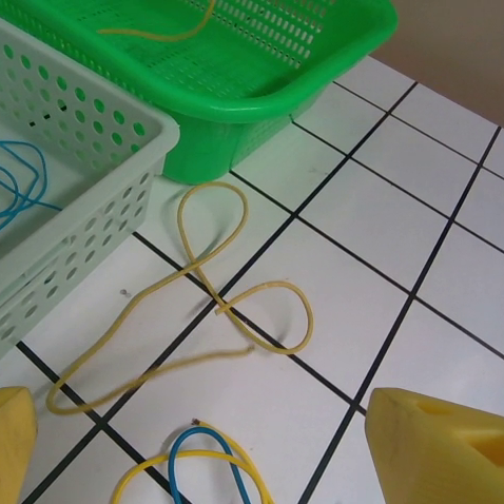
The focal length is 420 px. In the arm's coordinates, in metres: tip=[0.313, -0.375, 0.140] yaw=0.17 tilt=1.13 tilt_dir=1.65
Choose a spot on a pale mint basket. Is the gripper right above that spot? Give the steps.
Pale mint basket: pixel (72, 138)
Going straight down, the gripper lands at: (148, 494)
Gap right in the picture ≈ -0.069 m
Gap up in the picture ≈ 0.201 m
Picture right, in the arm's axes = (cos(yaw), sin(yaw)) = (cos(0.17), sin(0.17)) = (0.986, 0.169)
Picture up, in the arm's axes = (-sin(yaw), cos(yaw)) = (-0.169, 0.986)
Move = gap right * picture right + gap up * picture up = -0.069 * (0.986, 0.169) + 0.201 * (-0.169, 0.986) = (-0.102, 0.187) m
Target = tip + move = (0.313, -0.375) + (-0.102, 0.187) = (0.211, -0.188) m
Distance to move = sqrt((-0.102)^2 + 0.187^2) = 0.213 m
Lined up (within 0.02 m)? 0.213 >= 0.02, so no
